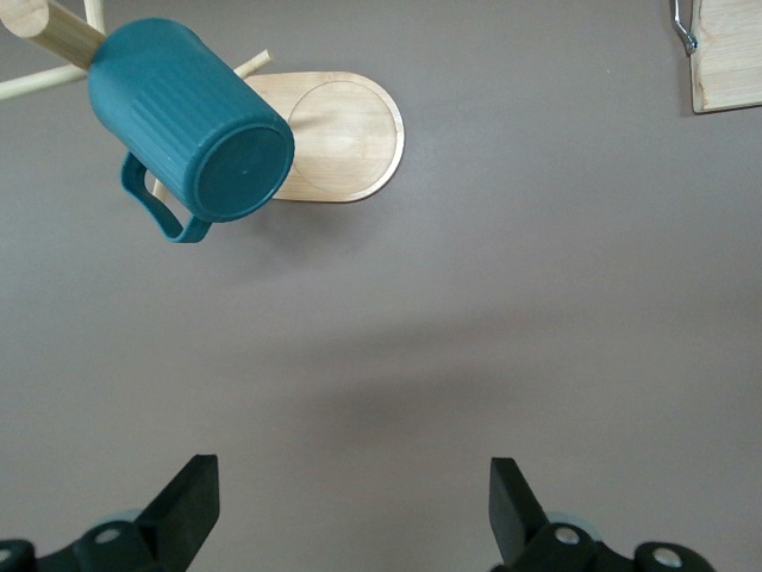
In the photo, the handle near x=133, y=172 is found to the left of the gripper.
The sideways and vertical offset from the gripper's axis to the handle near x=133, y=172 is 6 inches to the left and 5 inches up.
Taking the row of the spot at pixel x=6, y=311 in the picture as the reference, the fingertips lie below it.
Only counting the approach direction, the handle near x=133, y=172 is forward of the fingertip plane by 6 inches.
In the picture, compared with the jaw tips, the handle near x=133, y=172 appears higher.
